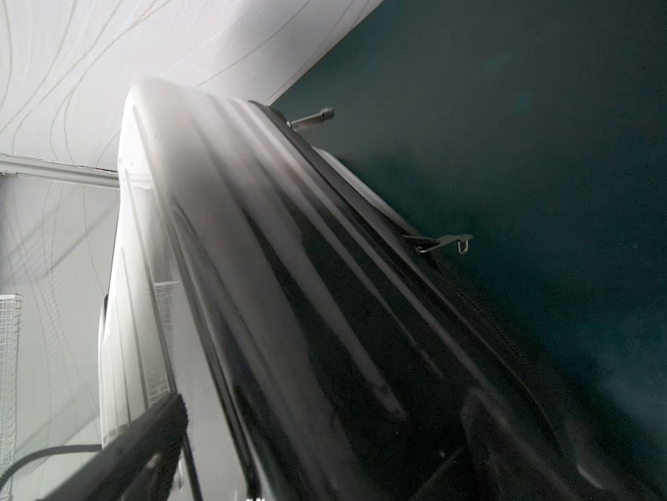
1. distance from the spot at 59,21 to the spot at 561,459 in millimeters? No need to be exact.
461 mm
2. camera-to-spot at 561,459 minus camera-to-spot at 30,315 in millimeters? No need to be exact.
-502 mm
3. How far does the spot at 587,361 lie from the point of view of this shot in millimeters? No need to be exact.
215 mm
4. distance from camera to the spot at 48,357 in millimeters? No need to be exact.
581 mm
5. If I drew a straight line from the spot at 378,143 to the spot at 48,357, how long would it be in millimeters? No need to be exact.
777 mm
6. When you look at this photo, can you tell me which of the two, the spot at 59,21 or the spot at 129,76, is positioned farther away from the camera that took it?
The spot at 129,76
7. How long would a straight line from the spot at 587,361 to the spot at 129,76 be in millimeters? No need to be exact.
533 mm
